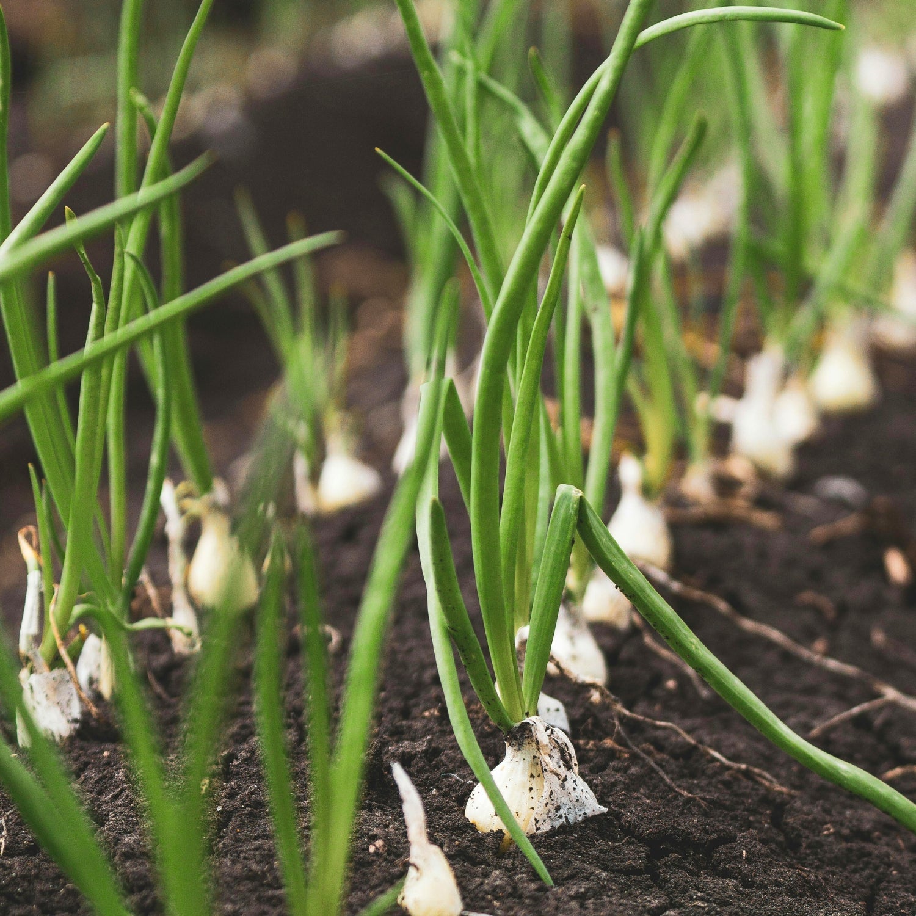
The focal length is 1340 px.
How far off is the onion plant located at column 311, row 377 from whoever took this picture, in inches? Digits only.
19.4
